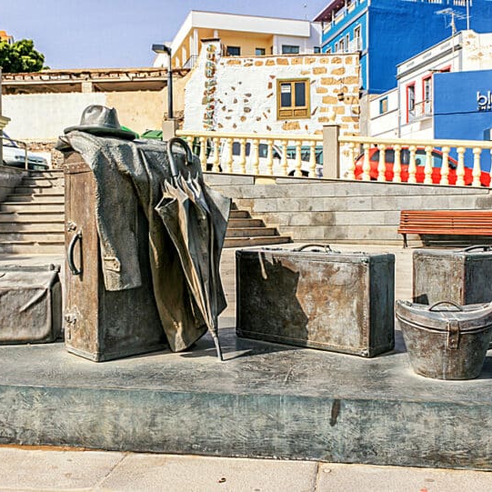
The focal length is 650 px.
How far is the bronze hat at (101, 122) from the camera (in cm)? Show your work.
Endpoints: (64, 128), (138, 135)
Real span ≈ 40.8 cm
Span in pixels = √((138 − 64)² + (135 − 128)²) = 74 px
Depth = focal length × real span / span in pixels = 650 × 40.8 / 74 = 358.4 cm
